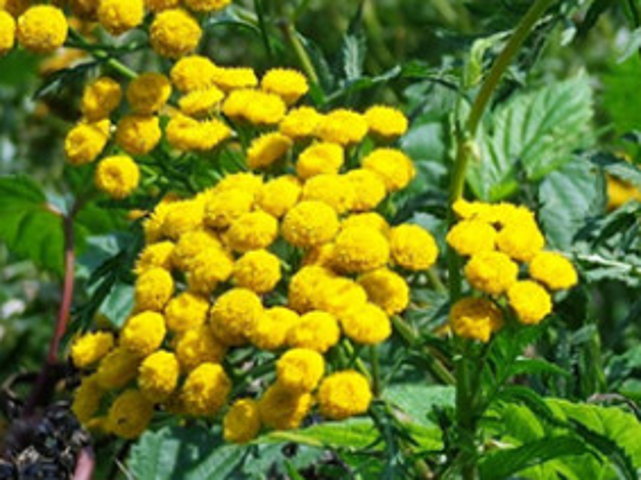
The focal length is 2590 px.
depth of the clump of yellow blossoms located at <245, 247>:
20.3 inches
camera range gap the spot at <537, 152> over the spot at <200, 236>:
5.1 inches
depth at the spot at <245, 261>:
20.1 inches
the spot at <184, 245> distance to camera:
20.4 inches
